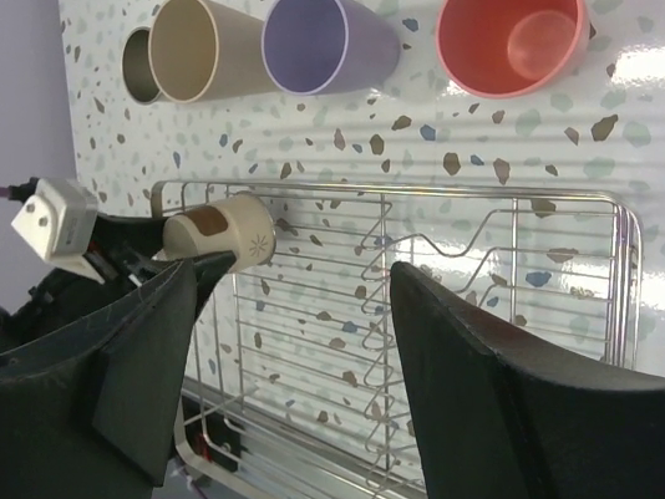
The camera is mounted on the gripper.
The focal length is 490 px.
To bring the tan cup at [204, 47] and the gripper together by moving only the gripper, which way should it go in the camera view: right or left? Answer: Left
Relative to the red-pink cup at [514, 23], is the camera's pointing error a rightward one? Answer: No
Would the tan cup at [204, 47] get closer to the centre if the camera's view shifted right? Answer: No
